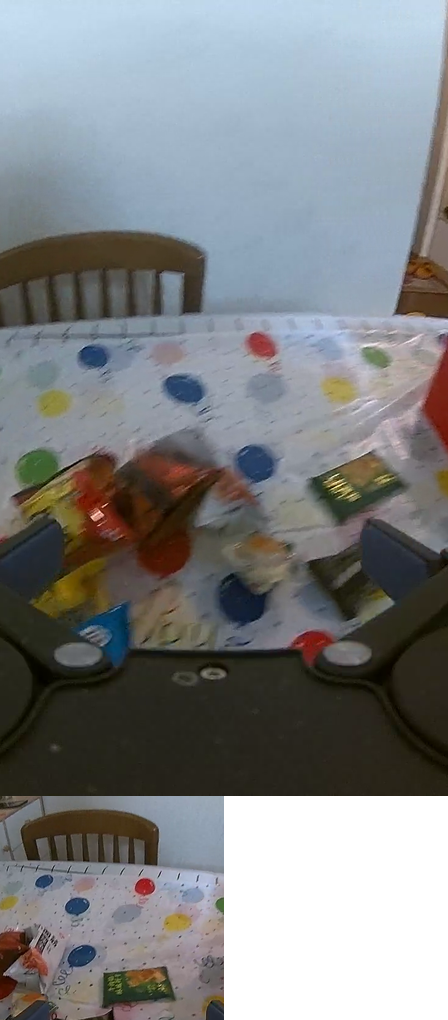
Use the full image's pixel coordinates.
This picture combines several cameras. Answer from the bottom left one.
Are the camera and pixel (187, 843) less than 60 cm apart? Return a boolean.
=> False
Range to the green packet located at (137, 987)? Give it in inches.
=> 13.9 in.
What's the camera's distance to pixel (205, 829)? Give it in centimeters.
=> 116.3 cm.
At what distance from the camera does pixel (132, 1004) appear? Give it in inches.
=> 13.6 in.
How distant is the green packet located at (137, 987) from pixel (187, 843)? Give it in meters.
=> 0.985 m.
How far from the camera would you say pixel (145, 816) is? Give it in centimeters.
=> 120.5 cm.
